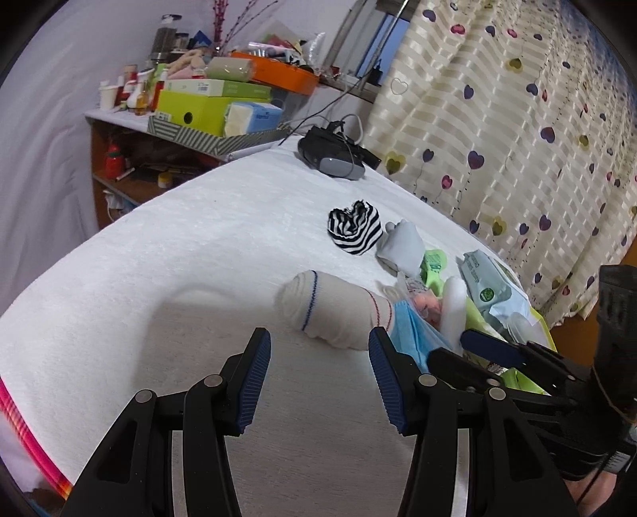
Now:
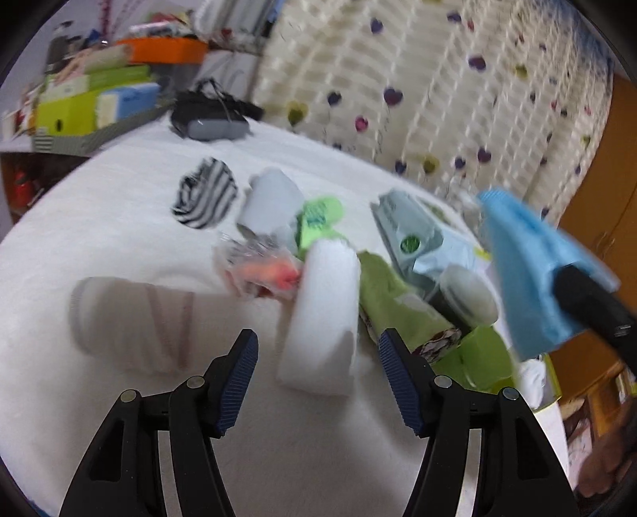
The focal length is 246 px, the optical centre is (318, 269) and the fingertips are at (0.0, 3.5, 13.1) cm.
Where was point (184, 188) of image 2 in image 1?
[334, 217]
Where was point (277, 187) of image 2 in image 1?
[413, 237]
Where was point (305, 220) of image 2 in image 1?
[428, 265]
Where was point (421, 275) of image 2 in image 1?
[494, 317]
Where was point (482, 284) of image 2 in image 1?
[533, 330]
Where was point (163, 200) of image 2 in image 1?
[314, 221]
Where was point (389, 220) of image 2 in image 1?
[472, 273]
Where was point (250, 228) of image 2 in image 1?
[396, 263]
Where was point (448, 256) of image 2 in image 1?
[512, 306]
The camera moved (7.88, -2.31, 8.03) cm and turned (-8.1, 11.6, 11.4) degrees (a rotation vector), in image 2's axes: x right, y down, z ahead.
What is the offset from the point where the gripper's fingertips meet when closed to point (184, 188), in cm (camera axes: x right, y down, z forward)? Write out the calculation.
Same point in image 1: (334, 217)
Lens distortion: too large to triangulate
Depth ~ 20.8 cm
Right of the camera ~ -13.3 cm
Down from the camera ~ -8.1 cm
From the fingertips = (right, down, depth) - fingertips = (-13.3, -8.1, 20.8) - (0.0, 3.5, 13.1) = (-13.3, -11.6, 7.7) cm
Is that point where the fingertips would close? no
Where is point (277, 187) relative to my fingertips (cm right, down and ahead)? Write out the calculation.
Same point in image 1: (413, 237)
Lens distortion: too large to triangulate
Depth ~ 20.8 cm
Right of the camera ~ -3.6 cm
Down from the camera ~ -7.3 cm
From the fingertips = (right, down, depth) - fingertips = (-3.6, -7.3, 20.8) - (0.0, 3.5, 13.1) = (-3.6, -10.8, 7.7) cm
Is that point where the fingertips would close? no
